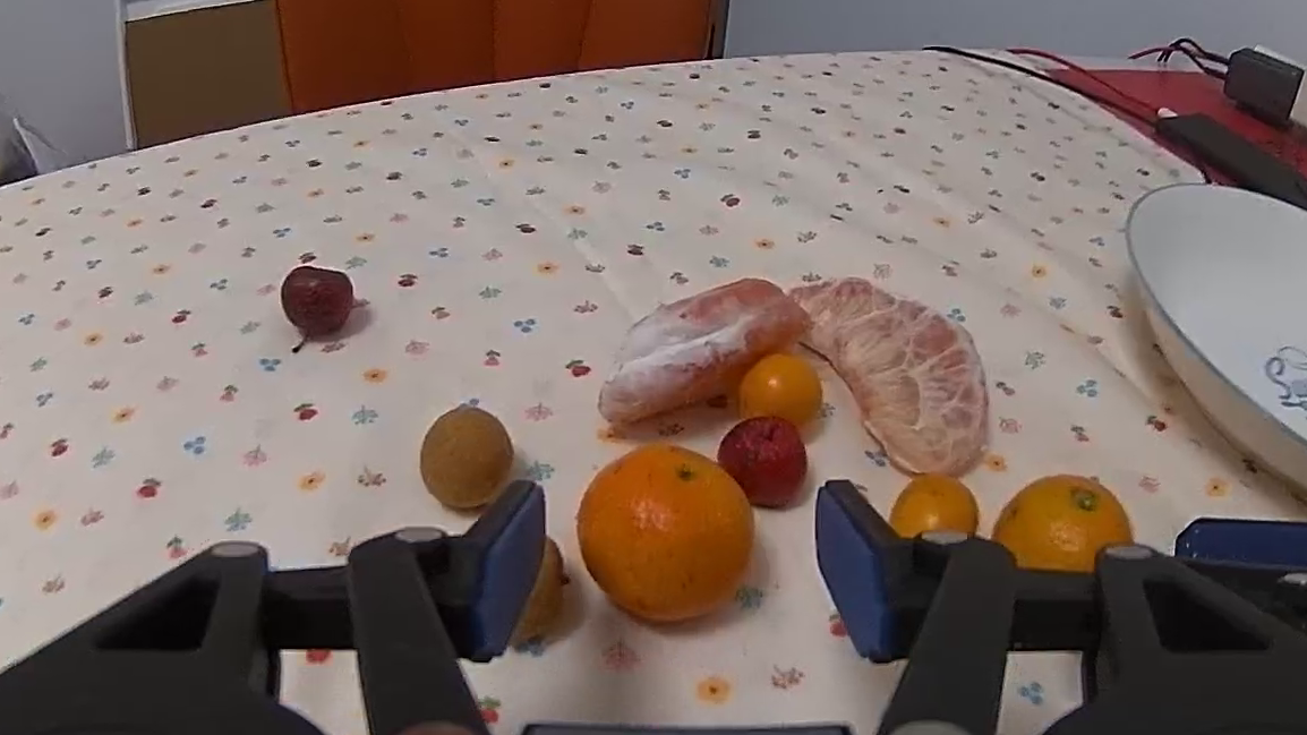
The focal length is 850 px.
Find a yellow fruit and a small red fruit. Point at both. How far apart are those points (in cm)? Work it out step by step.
Yellow fruit: pixel (780, 389), depth ≈ 24.1 cm
Small red fruit: pixel (767, 460), depth ≈ 22.3 cm
Gap in the image plane ≈ 1.8 cm
Depth gap = 24.1 - 22.3 = 1.8 cm
Straight-line distance = √(gap in the image plane² + depth gap²) = √(1.8² + 1.8²) = 2.5 cm
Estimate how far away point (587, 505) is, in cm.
19.4
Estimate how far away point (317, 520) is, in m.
0.21
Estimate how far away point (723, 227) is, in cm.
35.1
